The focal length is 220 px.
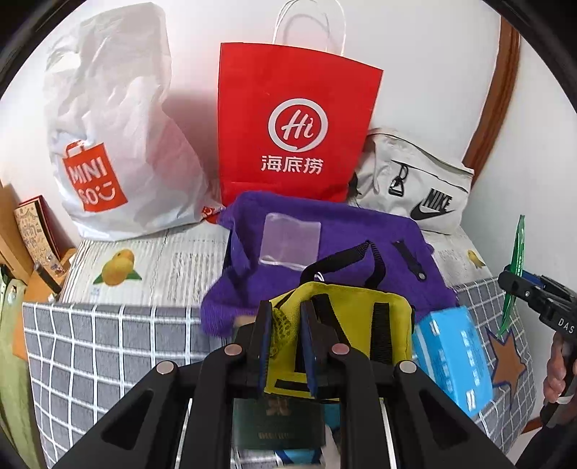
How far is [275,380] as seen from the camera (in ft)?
0.346

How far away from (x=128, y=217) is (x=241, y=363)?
267mm

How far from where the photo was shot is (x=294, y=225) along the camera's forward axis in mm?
351

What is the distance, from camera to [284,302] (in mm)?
135

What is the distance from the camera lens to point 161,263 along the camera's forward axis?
0.917ft

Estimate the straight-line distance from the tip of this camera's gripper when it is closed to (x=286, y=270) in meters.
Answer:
0.164

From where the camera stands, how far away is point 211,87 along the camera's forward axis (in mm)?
303

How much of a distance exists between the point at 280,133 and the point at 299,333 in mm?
271

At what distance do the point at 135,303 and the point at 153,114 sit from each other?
0.228 metres

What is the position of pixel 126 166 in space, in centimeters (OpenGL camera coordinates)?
(-17.6, 9.3, -18.7)

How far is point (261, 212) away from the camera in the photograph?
35.4cm

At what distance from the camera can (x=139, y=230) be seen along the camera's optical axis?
0.896ft

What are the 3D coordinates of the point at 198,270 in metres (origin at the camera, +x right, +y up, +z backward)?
(-0.118, -0.027, -0.285)

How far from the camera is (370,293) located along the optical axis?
13.9 centimetres

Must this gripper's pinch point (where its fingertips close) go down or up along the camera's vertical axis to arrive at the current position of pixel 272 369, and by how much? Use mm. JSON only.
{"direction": "down", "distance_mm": 30}

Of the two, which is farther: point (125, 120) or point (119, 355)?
point (119, 355)

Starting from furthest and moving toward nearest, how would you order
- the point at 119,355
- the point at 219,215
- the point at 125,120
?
the point at 219,215, the point at 119,355, the point at 125,120

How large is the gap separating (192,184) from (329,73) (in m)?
0.252

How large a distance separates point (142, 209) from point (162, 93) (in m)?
0.151

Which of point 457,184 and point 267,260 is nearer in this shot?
point 267,260

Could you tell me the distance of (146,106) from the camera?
0.162m

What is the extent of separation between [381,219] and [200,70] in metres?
0.429

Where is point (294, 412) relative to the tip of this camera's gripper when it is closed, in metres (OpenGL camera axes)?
(0.008, -0.092, -0.008)

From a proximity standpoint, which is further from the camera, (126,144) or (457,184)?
(457,184)

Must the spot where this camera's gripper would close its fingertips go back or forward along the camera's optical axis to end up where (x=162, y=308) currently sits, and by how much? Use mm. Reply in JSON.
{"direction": "forward", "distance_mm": 91}

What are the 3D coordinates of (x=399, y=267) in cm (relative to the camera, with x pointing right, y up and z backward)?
(19.3, -2.8, -33.9)

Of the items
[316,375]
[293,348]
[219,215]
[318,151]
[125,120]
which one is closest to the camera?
[316,375]
